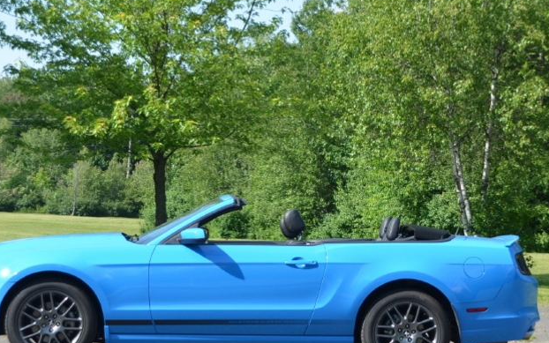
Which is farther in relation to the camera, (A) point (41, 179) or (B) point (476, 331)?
(A) point (41, 179)

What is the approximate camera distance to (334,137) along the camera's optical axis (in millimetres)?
44885

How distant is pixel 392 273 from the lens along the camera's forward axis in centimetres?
883

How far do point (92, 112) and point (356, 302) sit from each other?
619 inches

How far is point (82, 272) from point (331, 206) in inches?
1607

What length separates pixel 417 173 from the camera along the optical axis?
25729 mm

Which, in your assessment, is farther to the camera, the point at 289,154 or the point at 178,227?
the point at 289,154

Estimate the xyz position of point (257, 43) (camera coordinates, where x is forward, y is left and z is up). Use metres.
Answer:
(26.31, 0.42, 3.13)

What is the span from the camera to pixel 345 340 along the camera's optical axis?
29.0ft

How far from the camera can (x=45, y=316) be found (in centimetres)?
865

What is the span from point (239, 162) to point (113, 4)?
31.7 meters

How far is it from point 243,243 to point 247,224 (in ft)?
32.6

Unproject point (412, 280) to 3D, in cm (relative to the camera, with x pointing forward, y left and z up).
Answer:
(890, -114, -90)

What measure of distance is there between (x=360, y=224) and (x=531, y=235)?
16.8 metres

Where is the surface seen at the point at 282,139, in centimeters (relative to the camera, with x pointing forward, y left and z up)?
(3445, -27, 102)

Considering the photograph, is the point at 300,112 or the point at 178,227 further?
the point at 300,112

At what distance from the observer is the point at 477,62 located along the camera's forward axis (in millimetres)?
24503

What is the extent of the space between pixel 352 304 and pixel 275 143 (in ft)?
87.8

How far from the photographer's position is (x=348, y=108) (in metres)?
26.8

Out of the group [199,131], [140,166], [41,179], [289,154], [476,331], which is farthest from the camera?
[140,166]

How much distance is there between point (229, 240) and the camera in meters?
8.99

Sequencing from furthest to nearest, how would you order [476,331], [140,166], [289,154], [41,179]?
1. [140,166]
2. [289,154]
3. [41,179]
4. [476,331]

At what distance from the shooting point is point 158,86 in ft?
79.1
